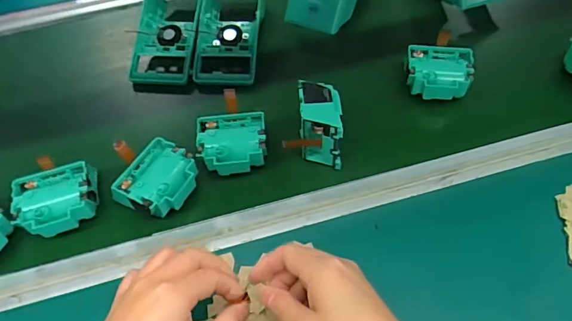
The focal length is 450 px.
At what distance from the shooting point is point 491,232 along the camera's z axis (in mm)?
441

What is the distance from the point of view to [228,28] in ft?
2.00

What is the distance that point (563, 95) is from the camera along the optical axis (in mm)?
580

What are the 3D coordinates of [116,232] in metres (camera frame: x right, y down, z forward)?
(-0.184, 0.078, 0.486)

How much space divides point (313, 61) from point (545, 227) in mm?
333

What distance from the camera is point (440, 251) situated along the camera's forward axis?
1.445 feet

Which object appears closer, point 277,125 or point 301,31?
point 277,125

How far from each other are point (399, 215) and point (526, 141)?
0.17 metres

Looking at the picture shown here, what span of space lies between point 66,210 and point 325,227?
0.852 ft

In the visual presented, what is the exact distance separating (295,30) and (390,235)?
1.128 feet

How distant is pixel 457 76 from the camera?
518 mm

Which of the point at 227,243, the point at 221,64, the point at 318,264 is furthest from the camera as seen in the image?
the point at 221,64

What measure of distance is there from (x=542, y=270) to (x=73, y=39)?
2.265 ft

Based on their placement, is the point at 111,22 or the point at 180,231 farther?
the point at 111,22

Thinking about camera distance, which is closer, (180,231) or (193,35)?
(180,231)

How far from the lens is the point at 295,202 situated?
47.2cm

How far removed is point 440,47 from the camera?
54.2cm

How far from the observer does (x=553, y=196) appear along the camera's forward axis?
45.9 cm

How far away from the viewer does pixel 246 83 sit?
574mm

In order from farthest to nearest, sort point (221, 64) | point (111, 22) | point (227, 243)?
1. point (111, 22)
2. point (221, 64)
3. point (227, 243)

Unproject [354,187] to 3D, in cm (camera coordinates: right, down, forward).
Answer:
(7.3, 2.8, 47.9)

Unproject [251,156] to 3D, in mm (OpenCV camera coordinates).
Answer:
(-36, -5, 475)

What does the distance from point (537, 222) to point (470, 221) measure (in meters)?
0.07
